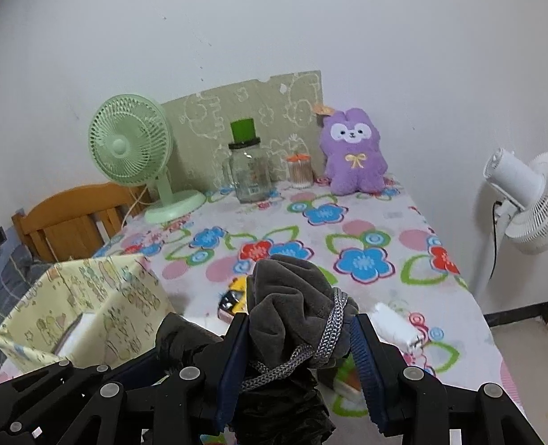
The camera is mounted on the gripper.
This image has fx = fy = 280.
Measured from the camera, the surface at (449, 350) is 19.7 centimetres away.
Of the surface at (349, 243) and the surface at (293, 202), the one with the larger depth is the surface at (293, 202).
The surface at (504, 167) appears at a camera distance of 45.4 centimetres.
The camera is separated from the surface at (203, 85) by 65.5 centimetres.
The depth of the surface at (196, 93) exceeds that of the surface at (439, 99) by 9.8 centimetres.
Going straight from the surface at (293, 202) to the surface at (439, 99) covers 47.4 centimetres.
